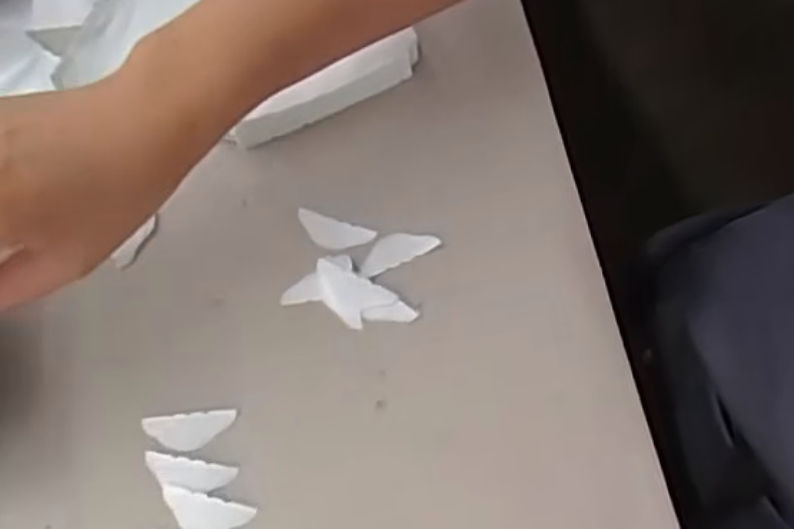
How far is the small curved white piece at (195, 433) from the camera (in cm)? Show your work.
Edges: (141, 426), (237, 415)
Actual size ≈ 4.2 cm
Apparent size = √((237 − 141)² + (426 − 415)²) = 97 px
Focal length ≈ 860 px
Distance from the camera = focal length × actual size ÷ apparent size = 860 × 4.2 ÷ 97 = 37.2 cm
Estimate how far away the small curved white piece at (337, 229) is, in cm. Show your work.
Edges: (298, 212), (377, 237)
Actual size ≈ 4.1 cm
Apparent size = √((377 − 298)² + (237 − 212)²) = 83 px
Distance from the camera = focal length × actual size ÷ apparent size = 860 × 4.1 ÷ 83 = 42.5 cm
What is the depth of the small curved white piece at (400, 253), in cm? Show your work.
Edges: (359, 273), (437, 237)
Actual size ≈ 4.2 cm
Apparent size = √((437 − 359)² + (273 − 237)²) = 86 px
Distance from the camera = focal length × actual size ÷ apparent size = 860 × 4.2 ÷ 86 = 42.0 cm
